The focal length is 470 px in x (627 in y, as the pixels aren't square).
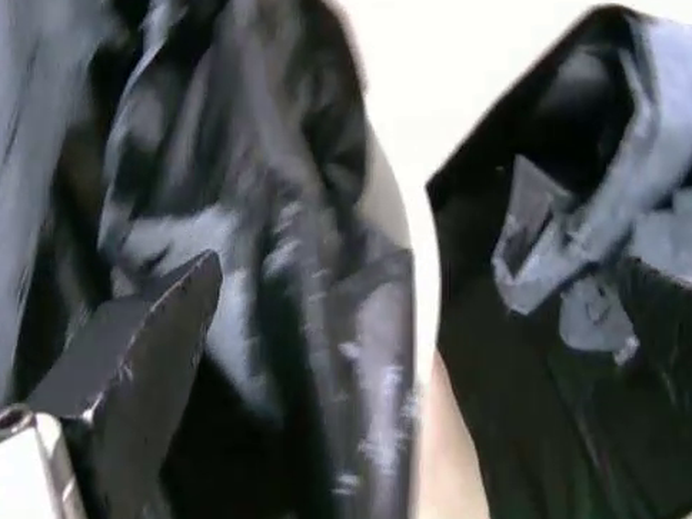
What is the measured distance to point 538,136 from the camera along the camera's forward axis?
0.35m

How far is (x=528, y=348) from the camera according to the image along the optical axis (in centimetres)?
39.5

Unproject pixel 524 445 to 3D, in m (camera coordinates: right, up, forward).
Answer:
(0.158, -0.124, 0.406)

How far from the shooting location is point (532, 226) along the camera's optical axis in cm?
31.6

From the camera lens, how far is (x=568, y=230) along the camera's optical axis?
29.8 centimetres

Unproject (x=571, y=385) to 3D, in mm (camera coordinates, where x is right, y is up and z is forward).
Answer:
(183, -77, 369)

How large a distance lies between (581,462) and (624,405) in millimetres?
52

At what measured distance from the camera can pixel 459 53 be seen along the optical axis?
526 mm

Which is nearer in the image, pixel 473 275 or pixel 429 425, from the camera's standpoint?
pixel 473 275

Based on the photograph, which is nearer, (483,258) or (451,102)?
(483,258)

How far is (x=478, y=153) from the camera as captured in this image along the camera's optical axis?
1.299 ft

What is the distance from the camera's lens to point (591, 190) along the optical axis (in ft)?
0.99

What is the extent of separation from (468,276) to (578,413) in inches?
4.97

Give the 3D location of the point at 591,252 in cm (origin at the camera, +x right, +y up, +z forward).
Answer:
(16.4, 0.4, 30.3)

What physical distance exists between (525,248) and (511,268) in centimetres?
1.4

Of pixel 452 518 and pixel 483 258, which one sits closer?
pixel 483 258

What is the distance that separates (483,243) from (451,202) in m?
0.04

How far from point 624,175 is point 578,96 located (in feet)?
0.23

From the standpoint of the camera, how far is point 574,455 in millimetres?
372

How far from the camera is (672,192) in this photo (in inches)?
12.00

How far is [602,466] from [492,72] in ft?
1.03
